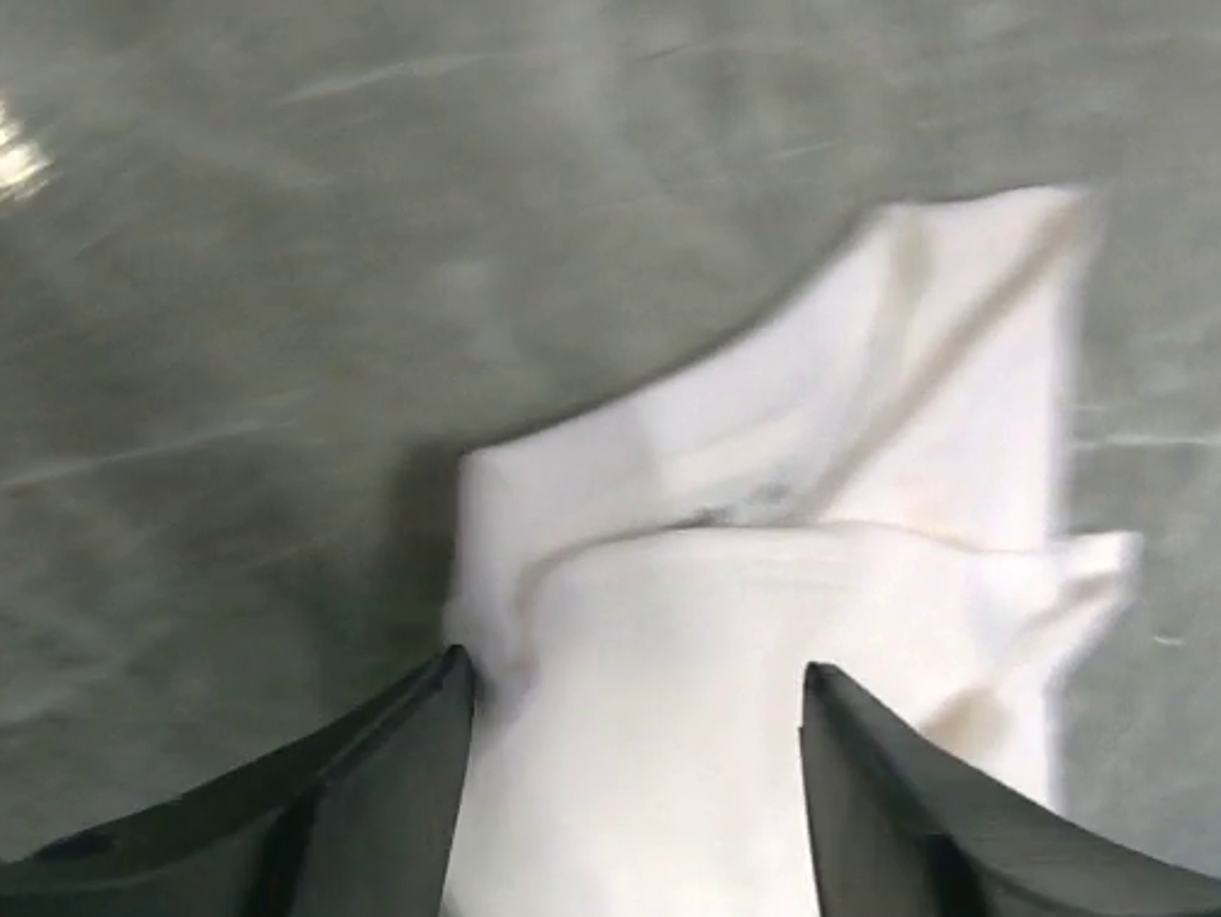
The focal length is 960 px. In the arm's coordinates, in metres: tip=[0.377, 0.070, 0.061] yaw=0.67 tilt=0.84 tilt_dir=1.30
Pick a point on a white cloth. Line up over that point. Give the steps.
White cloth: at (830, 494)
Going straight down, the gripper lands at: (445, 564)
Error right in the image ≈ 0.112 m
Error up in the image ≈ -0.011 m, ignoring height (the point only appears above the landing spot because of the viewpoint)
Image right, in the arm's axes = (cos(yaw), sin(yaw)) = (cos(0.67), sin(0.67)) = (0.784, 0.621)
Image up, in the arm's axes = (-sin(yaw), cos(yaw)) = (-0.621, 0.784)
Move = error right × image right + error up × image up = 0.112 × (0.784, 0.621) + (-0.011) × (-0.621, 0.784) = (0.095, 0.061) m
New position = tip + move = (0.377, 0.070) + (0.095, 0.061) = (0.472, 0.131) m
Distance to move = √(0.095² + 0.061²) = 0.113 m
Already lined up (within 0.02 m)? 0.113 ≥ 0.02, so no
